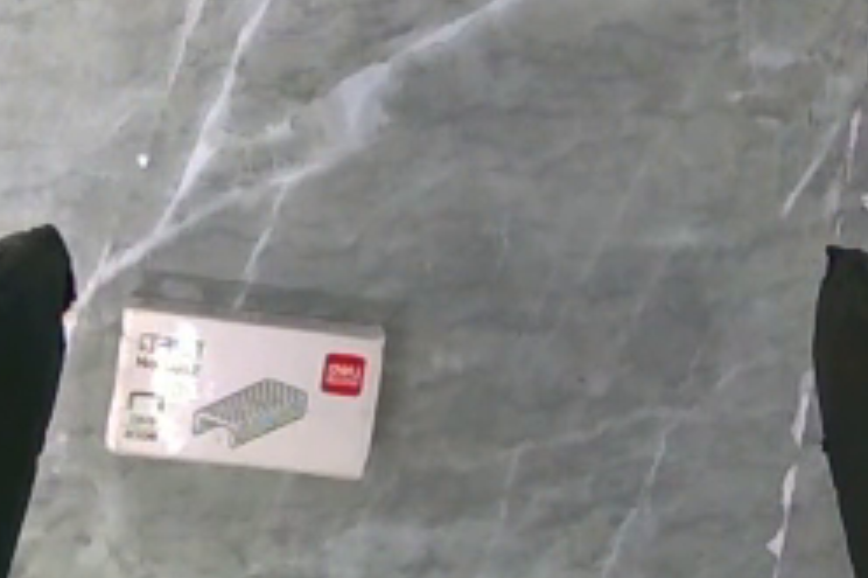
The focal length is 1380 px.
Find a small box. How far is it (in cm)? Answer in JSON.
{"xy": [211, 390], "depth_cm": 28.1}
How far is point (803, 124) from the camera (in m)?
0.311
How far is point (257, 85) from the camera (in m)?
0.290
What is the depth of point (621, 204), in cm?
30.7
